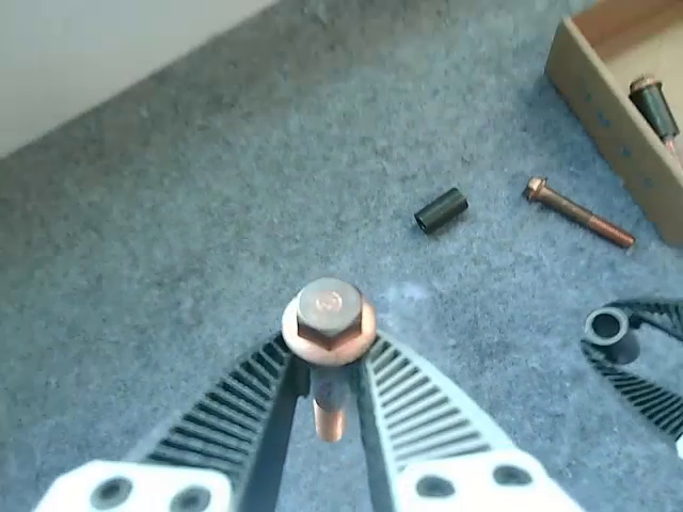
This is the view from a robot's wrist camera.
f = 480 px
I want to know how far point x=539, y=360 is from the held bolt at x=329, y=318. Answer in mm. Format: JSON
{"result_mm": 237}
distance point x=654, y=446 and point x=292, y=165
Answer in mm. Format: JSON
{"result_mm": 301}
How far is the held bolt at x=329, y=318 from me, looking through this camera? Answer in mm. Format: JSON
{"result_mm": 110}
am i right that point x=292, y=165 is further from camera than point x=539, y=360
Format: JSON
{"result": true}
how far between point x=306, y=107 and point x=392, y=284
Answer in mm. Format: JSON
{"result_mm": 161}
Roughly how far is point x=434, y=209 from point x=394, y=192 in the actual scene? Answer in mm. Format: JSON
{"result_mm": 39}
Camera distance of point x=434, y=209? Answer in mm. Format: JSON
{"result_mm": 326}
